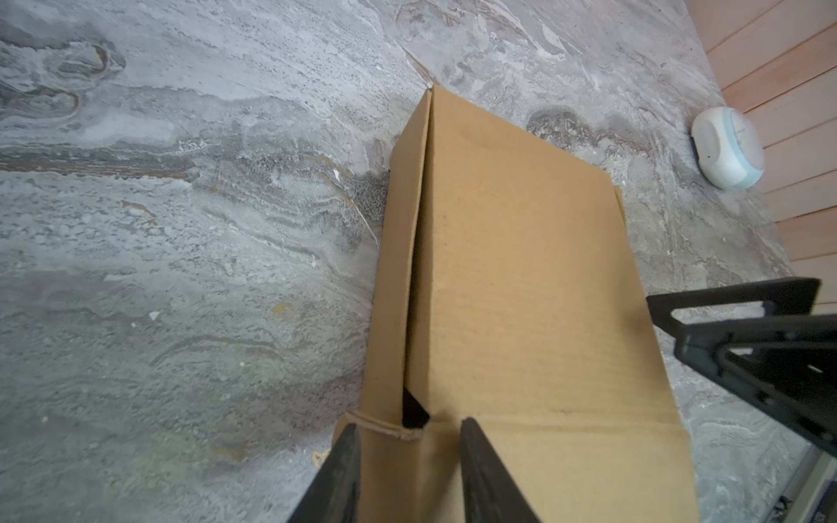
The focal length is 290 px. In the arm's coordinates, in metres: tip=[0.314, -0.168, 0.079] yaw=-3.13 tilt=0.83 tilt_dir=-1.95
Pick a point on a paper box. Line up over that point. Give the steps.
Paper box: at (521, 271)
Spot straight below the gripper: (407, 439)
Error right in the image ≈ 0.061 m
Error up in the image ≈ 0.061 m
Image right, in the arm's axes = (cos(yaw), sin(yaw)) = (cos(-3.13), sin(-3.13)) = (-1.000, -0.012)
Image up, in the arm's axes = (-sin(yaw), cos(yaw)) = (0.012, -1.000)
Move = error right * image right + error up * image up = 0.061 * (-1.000, -0.012) + 0.061 * (0.012, -1.000) = (-0.060, -0.062) m
Goal = tip + move = (0.314, -0.168) + (-0.060, -0.062) = (0.254, -0.230) m
Length of the move = sqrt((-0.060)^2 + (-0.062)^2) = 0.086 m
Lined up before the move (within 0.02 m)? 0.086 >= 0.02, so no
